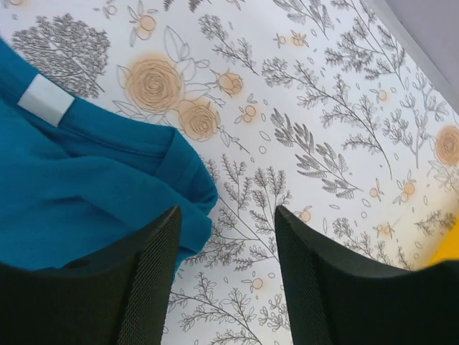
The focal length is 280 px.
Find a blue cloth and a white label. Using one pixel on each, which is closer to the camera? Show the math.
Blue cloth: at (84, 181), depth: about 15.7 cm
White label: at (44, 98), depth: about 18.2 cm
Comparison: 15.7 < 18.2
Answer: blue cloth
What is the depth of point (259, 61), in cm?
22.3
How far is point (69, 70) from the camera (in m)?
0.188
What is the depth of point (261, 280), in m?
0.235
